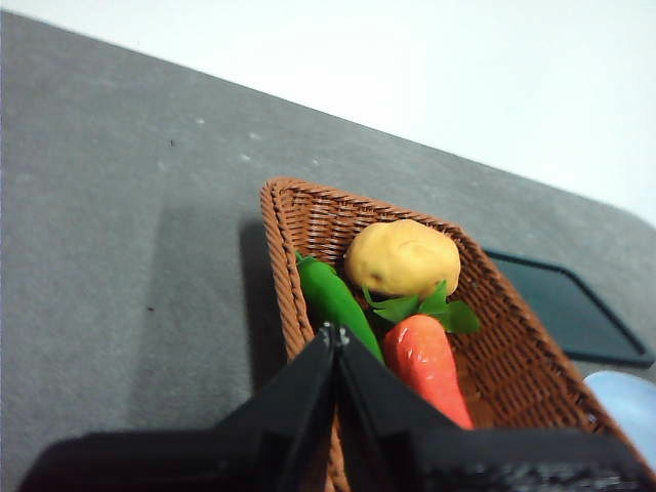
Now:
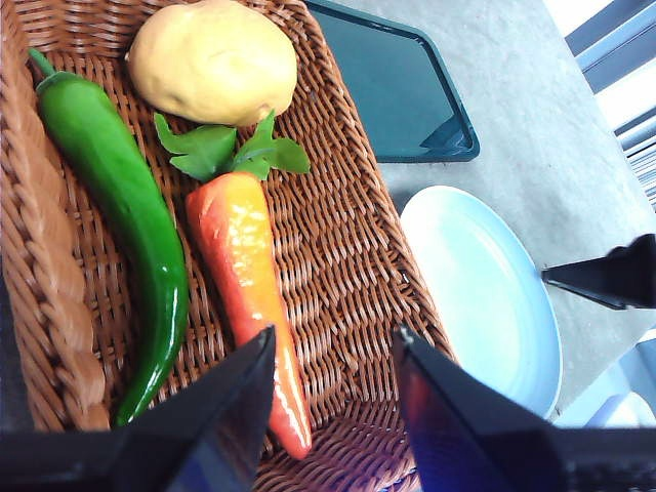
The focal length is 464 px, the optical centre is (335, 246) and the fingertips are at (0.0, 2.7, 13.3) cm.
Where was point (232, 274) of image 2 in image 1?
[424, 386]
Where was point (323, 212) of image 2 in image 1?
[497, 369]
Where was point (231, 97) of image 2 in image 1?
[414, 273]
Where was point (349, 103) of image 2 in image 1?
[506, 282]
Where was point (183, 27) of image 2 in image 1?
[382, 230]
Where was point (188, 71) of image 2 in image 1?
[385, 254]
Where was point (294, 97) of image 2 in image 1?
[459, 287]
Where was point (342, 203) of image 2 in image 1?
[514, 358]
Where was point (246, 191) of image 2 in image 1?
[431, 327]
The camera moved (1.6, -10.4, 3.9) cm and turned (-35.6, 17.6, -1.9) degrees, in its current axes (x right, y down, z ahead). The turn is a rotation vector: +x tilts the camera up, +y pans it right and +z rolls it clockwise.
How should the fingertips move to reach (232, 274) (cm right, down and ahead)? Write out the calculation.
In image 1: (424, 386)
Lens distortion: small
With the camera's turn undone = (424, 386) rotated by (35.6, -17.6, 1.9) degrees = (276, 86)
Parallax in y = 86 - 274 = -188 px
Pixels from centre = 86 - 246 = -160 px
Depth = (focal length * move down - pixels from centre * move ahead) / parallax = (464 * (-10.4) - (-160) * 3.9) / (-188) = (-4825.6 - (-624)) / (-188) = -4201.6 / (-188) = 22.3 cm
Right of the camera = (x - centre x) * depth / focal length = (232 - 335) * 22.3 / 464 = -5.0 cm
Down from the camera = (y - centre y) * depth / focal length = (274 - 246) * 22.3 / 464 = 1.3 cm
From the fingertips = (right, down, depth) - fingertips = (-5.0, 1.3, 22.3) - (0.0, 2.7, 13.3) = (-5.0, -1.4, 9.0) cm
Is that point where the fingertips would close? no
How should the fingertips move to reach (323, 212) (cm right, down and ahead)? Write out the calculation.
In image 1: (497, 369)
Lens distortion: small
With the camera's turn undone = (497, 369) rotated by (35.6, -17.6, 1.9) degrees = (347, 72)
Parallax in y = 72 - 212 = -140 px
Pixels from centre = 72 - 246 = -174 px
Depth = (focal length * move down - pixels from centre * move ahead) / parallax = (464 * (-10.4) - (-174) * 3.9) / (-140) = (-4825.6 - (-678.6)) / (-140) = -4147 / (-140) = 29.6 cm
Right of the camera = (x - centre x) * depth / focal length = (323 - 335) * 29.6 / 464 = -0.8 cm
Down from the camera = (y - centre y) * depth / focal length = (212 - 246) * 29.6 / 464 = -2.2 cm
From the fingertips = (right, down, depth) - fingertips = (-0.8, -2.2, 29.6) - (0.0, 2.7, 13.3) = (-0.8, -4.9, 16.3) cm
Is that point where the fingertips would close? no
